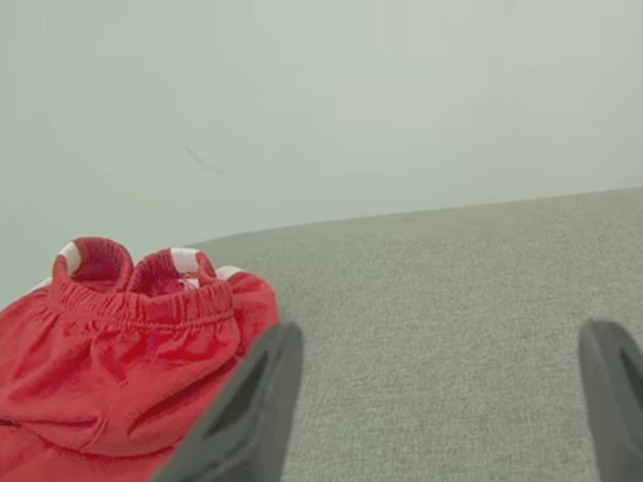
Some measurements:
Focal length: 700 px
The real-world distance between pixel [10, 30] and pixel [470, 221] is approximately 48.0 cm.
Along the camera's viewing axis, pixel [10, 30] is 69.6 cm out.
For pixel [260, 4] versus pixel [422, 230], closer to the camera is pixel [422, 230].
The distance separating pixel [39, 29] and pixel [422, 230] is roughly 43.3 cm.
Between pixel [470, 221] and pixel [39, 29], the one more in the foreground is pixel [470, 221].
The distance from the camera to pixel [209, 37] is 65.8 cm.
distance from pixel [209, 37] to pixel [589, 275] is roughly 43.9 cm
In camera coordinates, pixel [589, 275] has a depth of 34.3 cm.
